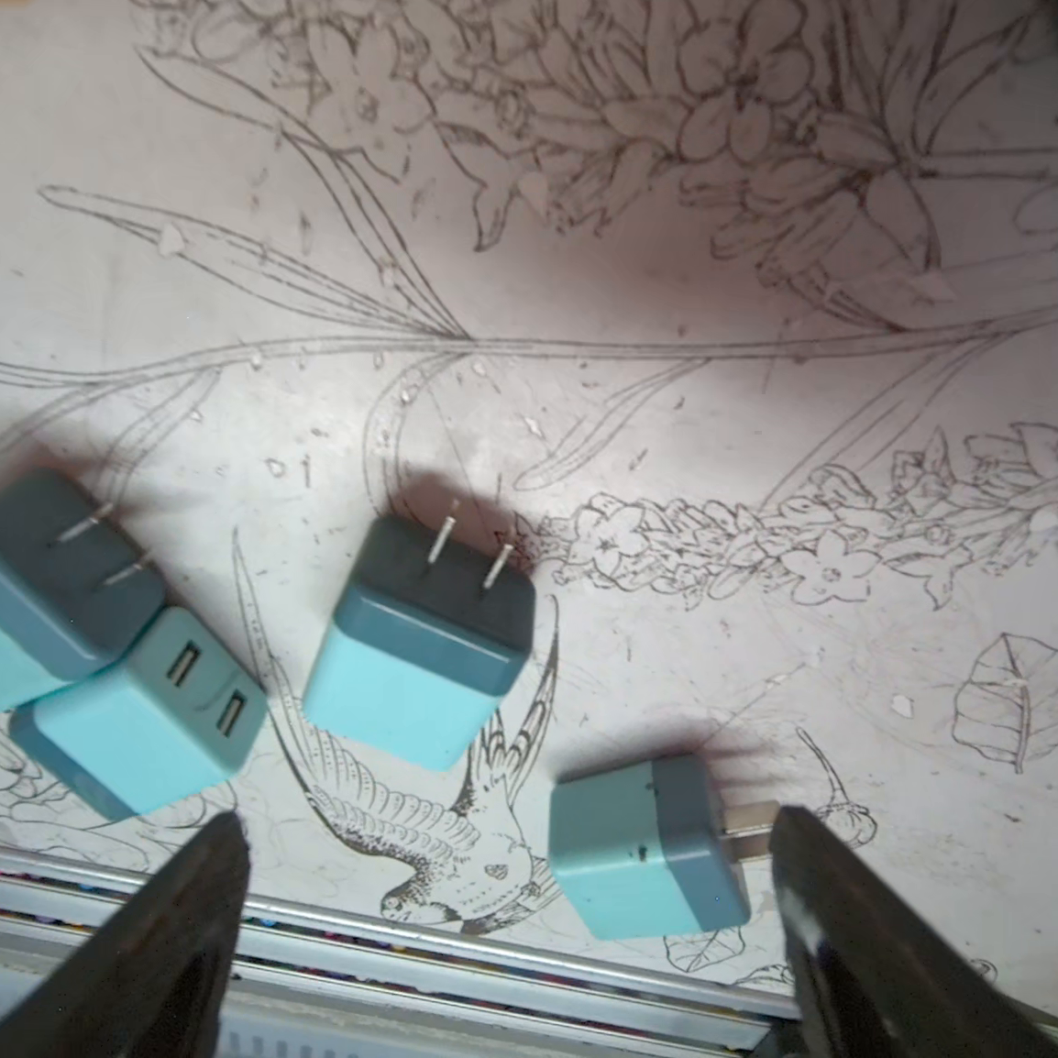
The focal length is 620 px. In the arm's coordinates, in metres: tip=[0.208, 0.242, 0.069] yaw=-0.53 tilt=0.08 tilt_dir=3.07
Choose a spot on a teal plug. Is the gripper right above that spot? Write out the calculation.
Teal plug: pixel (423, 655)
Where the gripper would land: (529, 657)
Gap right in the picture: about -0.022 m
Gap up in the picture: about 0.003 m
Picture right, in the arm's axes = (cos(yaw), sin(yaw)) = (cos(-0.53), sin(-0.53)) = (0.863, -0.506)
Picture up, in the arm's axes = (-sin(yaw), cos(yaw)) = (0.506, 0.863)
Move = gap right * picture right + gap up * picture up = -0.022 * (0.863, -0.506) + 0.003 * (0.506, 0.863) = (-0.017, 0.014) m
Goal = tip + move = (0.208, 0.242) + (-0.017, 0.014) = (0.191, 0.256) m
Distance to move = sqrt((-0.017)^2 + 0.014^2) = 0.022 m
Lined up (within 0.02 m)? 0.022 >= 0.02, so no
